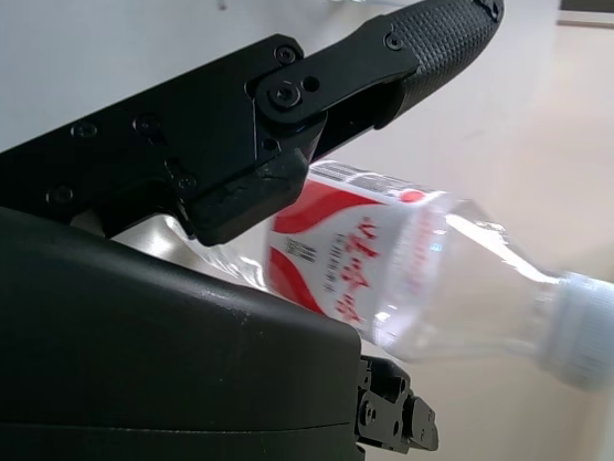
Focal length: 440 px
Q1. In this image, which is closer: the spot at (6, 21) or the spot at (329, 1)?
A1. the spot at (6, 21)

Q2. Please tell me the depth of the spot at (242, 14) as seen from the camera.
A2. approx. 19.1 cm

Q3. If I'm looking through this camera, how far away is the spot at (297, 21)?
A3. approx. 21.8 cm

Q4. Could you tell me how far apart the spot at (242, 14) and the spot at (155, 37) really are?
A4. approx. 4.6 cm

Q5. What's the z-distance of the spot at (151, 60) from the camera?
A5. approx. 16.4 cm

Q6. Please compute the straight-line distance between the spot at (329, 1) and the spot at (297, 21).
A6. approx. 3.0 cm

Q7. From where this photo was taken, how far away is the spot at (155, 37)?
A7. approx. 16.3 cm

